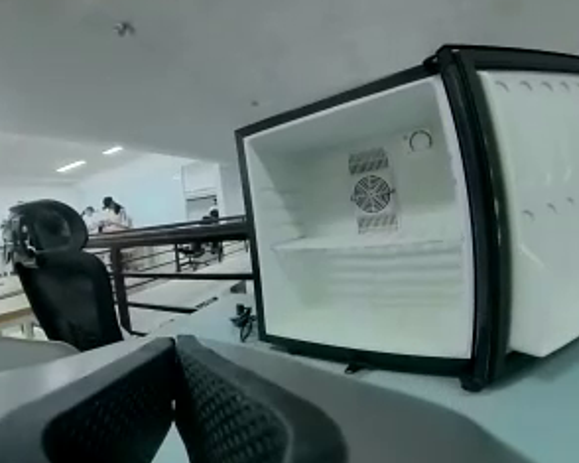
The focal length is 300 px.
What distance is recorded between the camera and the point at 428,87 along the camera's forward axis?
457mm

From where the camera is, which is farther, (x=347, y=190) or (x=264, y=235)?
(x=347, y=190)

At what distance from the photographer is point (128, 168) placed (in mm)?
4454

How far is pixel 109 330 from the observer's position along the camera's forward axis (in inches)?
26.23

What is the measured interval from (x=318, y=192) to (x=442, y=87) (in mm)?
382

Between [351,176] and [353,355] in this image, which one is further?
[351,176]

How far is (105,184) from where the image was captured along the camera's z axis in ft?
13.831

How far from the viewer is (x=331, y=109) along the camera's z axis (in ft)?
1.683

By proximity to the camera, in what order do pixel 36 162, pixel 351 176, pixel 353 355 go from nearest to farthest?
pixel 353 355 → pixel 351 176 → pixel 36 162

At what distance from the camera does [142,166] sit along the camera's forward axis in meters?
4.609

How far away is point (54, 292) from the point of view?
0.673 meters

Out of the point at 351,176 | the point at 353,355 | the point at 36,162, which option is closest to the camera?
the point at 353,355

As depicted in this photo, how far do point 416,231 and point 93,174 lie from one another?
4.968 meters

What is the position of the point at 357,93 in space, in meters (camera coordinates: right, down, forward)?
(0.124, -0.224, 0.492)

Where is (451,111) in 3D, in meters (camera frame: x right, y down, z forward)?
(0.244, -0.162, 0.423)

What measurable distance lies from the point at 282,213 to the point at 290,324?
0.237m

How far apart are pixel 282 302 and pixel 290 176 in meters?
0.286

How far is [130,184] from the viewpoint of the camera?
445.2 cm

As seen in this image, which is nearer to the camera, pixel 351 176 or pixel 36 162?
pixel 351 176

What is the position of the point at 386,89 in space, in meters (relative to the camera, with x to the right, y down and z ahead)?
(0.167, -0.219, 0.470)

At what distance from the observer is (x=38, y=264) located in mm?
628

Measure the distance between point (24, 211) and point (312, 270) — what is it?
32.13 inches

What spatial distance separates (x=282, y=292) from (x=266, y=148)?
1.008 ft
